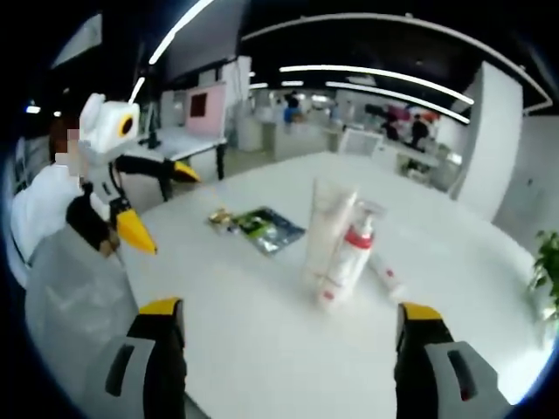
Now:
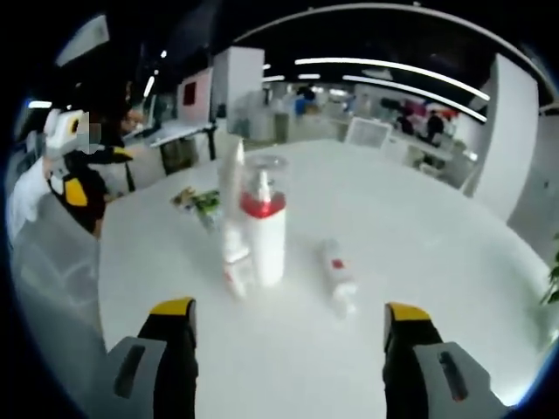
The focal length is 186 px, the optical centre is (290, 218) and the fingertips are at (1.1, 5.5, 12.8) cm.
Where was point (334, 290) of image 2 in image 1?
[391, 293]
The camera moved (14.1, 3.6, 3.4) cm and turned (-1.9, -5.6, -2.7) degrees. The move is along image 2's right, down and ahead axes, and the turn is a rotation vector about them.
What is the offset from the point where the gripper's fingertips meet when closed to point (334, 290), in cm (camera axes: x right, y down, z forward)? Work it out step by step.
In image 1: (391, 293)
Lens distortion: too large to triangulate
Estimated depth ≈ 22.4 cm
Right of the camera ≈ 5.7 cm
Down from the camera ≈ 9.4 cm
From the fingertips = (right, down, depth) − fingertips = (5.7, 9.4, 22.4) − (1.1, 5.5, 12.8) = (4.6, 3.9, 9.6) cm
Would the fingertips close on that exact spot? no
